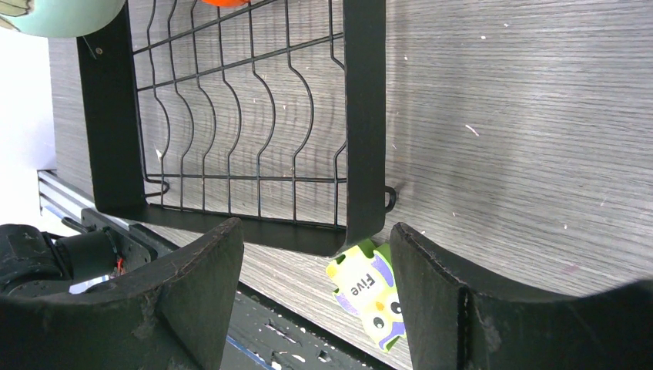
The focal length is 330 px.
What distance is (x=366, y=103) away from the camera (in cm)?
17.5

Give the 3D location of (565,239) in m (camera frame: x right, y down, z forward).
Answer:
(0.128, 0.026, 0.173)

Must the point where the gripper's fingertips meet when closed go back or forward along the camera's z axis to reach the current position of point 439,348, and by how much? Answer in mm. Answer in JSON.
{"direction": "back", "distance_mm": 60}

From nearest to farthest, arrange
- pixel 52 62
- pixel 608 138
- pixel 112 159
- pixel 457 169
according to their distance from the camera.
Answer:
1. pixel 608 138
2. pixel 457 169
3. pixel 112 159
4. pixel 52 62

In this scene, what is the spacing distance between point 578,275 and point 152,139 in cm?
40.9

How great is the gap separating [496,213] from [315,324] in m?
0.174

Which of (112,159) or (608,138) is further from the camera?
(112,159)

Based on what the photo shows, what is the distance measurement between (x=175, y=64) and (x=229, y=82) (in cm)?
8.2

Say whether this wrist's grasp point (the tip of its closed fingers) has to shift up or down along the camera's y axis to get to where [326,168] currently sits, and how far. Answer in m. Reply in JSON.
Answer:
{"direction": "up", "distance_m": 0.034}

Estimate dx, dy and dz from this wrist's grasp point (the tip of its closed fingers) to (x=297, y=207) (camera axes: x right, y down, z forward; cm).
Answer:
(-1.7, -0.3, 12.5)

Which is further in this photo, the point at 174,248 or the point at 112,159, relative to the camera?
the point at 174,248

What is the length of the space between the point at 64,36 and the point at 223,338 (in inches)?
8.11

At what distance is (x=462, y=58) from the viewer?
0.189 m

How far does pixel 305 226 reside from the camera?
26.4 centimetres

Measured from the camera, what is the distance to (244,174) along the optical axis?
306 mm

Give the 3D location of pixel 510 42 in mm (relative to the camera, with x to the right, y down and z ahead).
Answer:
(100, -78, 175)

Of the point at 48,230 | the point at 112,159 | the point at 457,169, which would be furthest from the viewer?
the point at 48,230

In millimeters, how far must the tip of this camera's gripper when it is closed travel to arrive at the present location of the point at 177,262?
67

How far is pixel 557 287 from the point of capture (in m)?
0.178

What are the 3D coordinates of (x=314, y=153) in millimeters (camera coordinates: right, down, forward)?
(-6, -28, 257)

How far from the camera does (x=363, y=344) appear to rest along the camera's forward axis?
0.256 meters

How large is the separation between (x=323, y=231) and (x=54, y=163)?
25.92 inches

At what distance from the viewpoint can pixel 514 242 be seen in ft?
0.615

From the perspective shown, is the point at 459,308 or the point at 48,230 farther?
the point at 48,230

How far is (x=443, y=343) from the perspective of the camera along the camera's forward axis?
0.087 metres

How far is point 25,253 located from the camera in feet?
1.175
